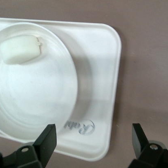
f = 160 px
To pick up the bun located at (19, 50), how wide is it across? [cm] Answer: 4.4 centimetres
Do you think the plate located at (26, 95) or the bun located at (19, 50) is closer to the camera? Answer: the bun
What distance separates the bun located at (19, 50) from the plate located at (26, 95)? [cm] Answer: 8.9 centimetres
